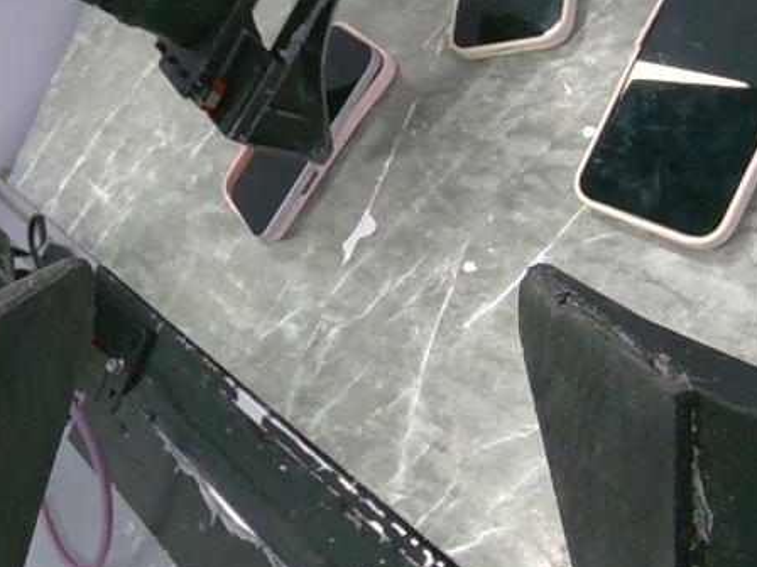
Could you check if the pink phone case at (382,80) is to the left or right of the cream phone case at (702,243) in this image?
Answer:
left
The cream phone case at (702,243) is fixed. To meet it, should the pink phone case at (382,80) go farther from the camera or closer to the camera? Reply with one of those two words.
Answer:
closer
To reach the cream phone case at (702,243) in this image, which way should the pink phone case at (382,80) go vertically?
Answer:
down
